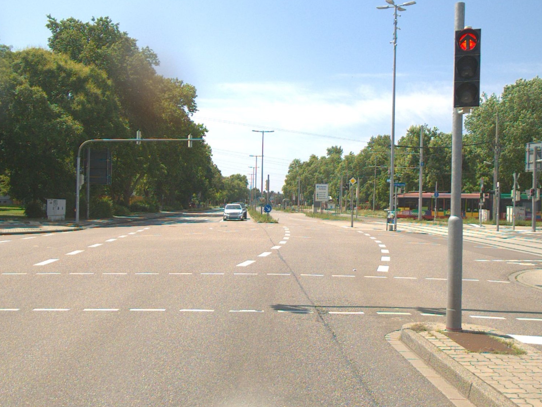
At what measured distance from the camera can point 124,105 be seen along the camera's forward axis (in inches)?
1930

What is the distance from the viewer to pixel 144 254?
17023mm

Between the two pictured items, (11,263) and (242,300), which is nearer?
(242,300)

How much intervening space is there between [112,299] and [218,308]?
1890 millimetres

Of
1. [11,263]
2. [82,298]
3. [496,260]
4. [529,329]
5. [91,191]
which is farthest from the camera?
[91,191]

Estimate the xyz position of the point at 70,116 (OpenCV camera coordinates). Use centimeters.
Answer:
(-1523, -630, 4464)

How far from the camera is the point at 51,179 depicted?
145 ft

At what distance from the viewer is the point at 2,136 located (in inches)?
1586

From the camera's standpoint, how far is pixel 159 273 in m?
12.6

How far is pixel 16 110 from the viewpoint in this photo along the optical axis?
37680 mm

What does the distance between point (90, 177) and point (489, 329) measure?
43.6m

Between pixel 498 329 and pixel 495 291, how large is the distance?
4.79m

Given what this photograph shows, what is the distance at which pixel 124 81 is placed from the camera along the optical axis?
48.0 meters

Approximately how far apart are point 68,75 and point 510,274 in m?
34.4

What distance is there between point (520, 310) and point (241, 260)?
8.09 meters

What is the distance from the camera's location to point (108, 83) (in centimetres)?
4318

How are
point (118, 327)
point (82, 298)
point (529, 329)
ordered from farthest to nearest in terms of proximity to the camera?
point (82, 298), point (529, 329), point (118, 327)

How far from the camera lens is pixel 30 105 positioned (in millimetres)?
37795

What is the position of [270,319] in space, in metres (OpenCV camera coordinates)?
(0.00, 1.45, 7.69)

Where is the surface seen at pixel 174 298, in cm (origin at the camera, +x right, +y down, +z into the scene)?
(-152, 143, 927)

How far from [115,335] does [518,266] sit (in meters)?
13.0

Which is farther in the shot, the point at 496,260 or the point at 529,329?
the point at 496,260

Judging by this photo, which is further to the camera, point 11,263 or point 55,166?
point 55,166
